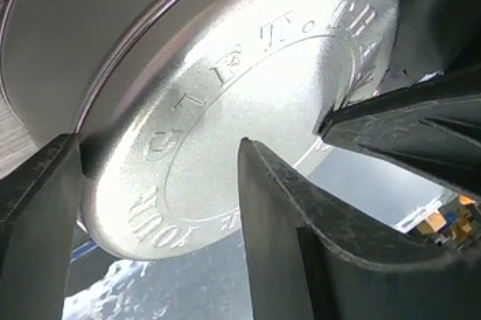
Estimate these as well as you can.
Along the camera's viewing axis, the round shiny steel tin at (185, 19) is 5.4 inches out.
Measured left/right from the fingertips, the round shiny steel tin at (185, 19) sits 0.3 inches right.
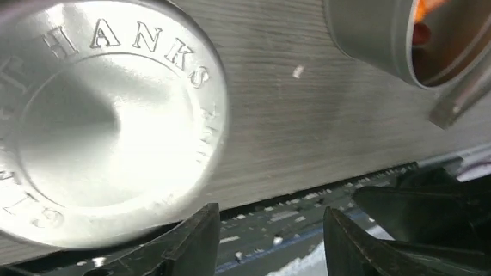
Along the camera's viewing axis, the round shiny steel tin at (113, 90) is 5.6 inches out.
Measured left/right from the fingertips, the round shiny steel tin at (113, 90) sits 2.6 inches left.
